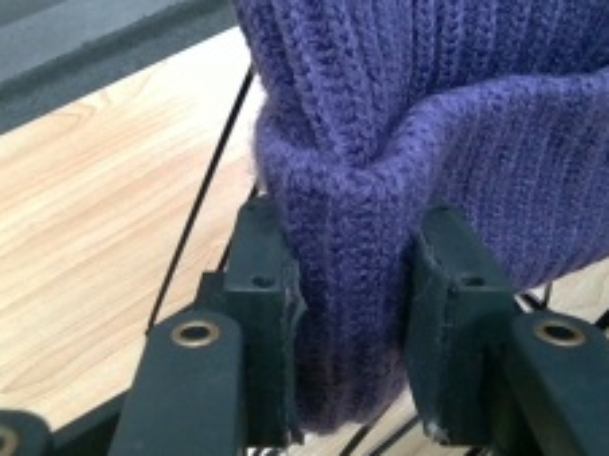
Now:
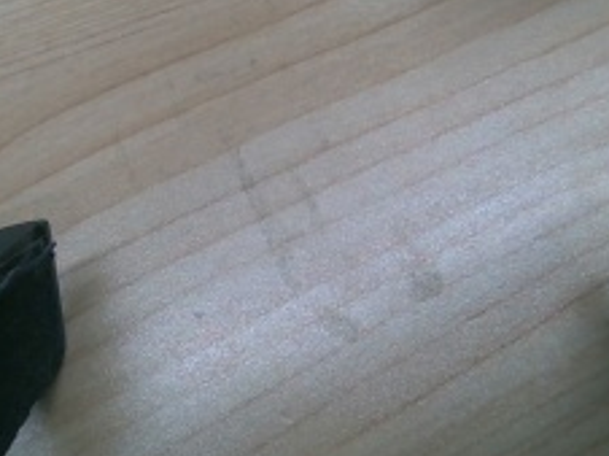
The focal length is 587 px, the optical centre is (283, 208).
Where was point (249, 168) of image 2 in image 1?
out of view
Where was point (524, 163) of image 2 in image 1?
out of view
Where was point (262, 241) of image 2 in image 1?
out of view
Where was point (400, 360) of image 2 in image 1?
out of view
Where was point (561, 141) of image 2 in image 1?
out of view
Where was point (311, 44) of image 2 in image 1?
out of view
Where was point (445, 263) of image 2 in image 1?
out of view
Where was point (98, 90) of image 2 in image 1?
out of view
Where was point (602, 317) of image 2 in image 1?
out of view
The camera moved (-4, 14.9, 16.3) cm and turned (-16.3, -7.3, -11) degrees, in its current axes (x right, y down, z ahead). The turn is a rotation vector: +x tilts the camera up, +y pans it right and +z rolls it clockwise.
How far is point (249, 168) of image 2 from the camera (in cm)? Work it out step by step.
Match in image 1: out of view, so can't triangulate
Depth by eye ≈ 11.2 cm
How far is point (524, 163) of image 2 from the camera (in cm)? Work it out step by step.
Match in image 1: out of view, so can't triangulate
Depth by eye ≈ 11.1 cm
